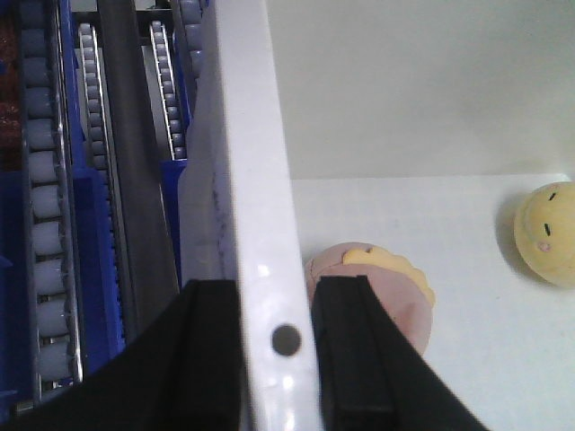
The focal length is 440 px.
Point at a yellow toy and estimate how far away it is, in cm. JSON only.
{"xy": [544, 229], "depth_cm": 34.5}
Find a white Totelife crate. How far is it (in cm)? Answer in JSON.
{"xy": [396, 126], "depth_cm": 30.4}
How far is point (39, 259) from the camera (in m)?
0.389
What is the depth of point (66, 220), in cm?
40.4
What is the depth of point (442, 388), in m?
0.076
